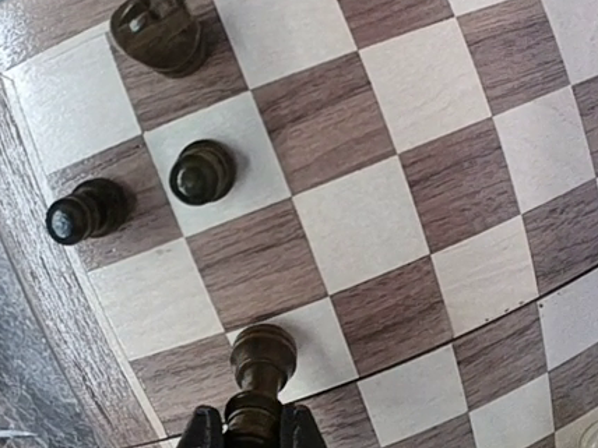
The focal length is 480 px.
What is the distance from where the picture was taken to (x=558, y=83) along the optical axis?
4.96 inches

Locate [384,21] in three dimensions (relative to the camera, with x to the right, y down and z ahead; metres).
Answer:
(0.024, -0.054, 0.119)

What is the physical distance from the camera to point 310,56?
12.0cm

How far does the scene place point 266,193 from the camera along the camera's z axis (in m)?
0.125

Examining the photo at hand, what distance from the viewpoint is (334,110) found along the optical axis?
0.402 feet

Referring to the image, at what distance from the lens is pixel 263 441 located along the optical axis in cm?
8.1

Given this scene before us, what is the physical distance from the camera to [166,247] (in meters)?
0.126

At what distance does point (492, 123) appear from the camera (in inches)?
4.99

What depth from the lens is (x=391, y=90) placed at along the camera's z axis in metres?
0.123

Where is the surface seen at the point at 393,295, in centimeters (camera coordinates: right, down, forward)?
(2.7, 2.0, 13.3)

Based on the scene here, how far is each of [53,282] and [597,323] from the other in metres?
0.176

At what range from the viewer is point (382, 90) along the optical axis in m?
0.123

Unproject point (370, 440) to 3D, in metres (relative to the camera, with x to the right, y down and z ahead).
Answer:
(0.024, 0.069, 0.143)

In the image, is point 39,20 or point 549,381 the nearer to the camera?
point 39,20

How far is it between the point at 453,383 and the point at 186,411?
83mm

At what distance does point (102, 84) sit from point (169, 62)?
0.096ft

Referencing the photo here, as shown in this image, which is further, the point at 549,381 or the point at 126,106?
the point at 549,381

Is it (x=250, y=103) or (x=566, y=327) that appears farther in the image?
(x=566, y=327)

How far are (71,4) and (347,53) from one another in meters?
0.077

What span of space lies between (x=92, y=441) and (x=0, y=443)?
46 mm

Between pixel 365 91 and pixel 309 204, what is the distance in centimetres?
3.3
